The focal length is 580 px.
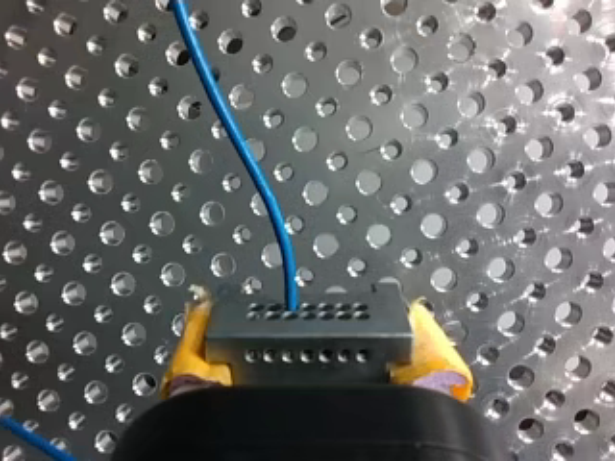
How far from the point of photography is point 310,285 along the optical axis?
217 mm

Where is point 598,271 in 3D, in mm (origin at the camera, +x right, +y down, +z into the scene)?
(104, 15, 209)

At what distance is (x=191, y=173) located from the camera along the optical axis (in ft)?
0.717

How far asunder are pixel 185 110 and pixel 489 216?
0.119 meters

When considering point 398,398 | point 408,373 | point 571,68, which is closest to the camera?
point 398,398

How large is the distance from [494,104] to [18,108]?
0.178 m

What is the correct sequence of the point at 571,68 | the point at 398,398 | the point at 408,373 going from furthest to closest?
the point at 571,68
the point at 408,373
the point at 398,398

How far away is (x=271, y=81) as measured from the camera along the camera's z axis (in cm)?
21.4

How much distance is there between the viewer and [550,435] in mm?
213

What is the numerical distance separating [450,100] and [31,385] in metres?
0.195

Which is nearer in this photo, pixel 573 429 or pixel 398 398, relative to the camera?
pixel 398 398

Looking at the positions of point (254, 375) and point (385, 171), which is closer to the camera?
point (254, 375)

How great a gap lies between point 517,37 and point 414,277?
9.2 centimetres

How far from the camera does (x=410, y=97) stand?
21.1 cm

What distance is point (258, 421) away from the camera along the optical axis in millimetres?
76

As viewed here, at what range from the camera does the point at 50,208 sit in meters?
0.223

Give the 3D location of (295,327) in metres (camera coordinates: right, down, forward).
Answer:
(-0.002, 0.019, 0.112)

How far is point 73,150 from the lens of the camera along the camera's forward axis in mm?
222

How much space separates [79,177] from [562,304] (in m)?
0.186

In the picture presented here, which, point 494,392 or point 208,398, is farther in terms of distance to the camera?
point 494,392

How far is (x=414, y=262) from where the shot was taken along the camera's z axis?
21.4cm

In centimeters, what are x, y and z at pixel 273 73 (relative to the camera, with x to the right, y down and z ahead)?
(-1.2, -5.7, 21.4)

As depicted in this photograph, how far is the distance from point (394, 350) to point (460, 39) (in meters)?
0.139
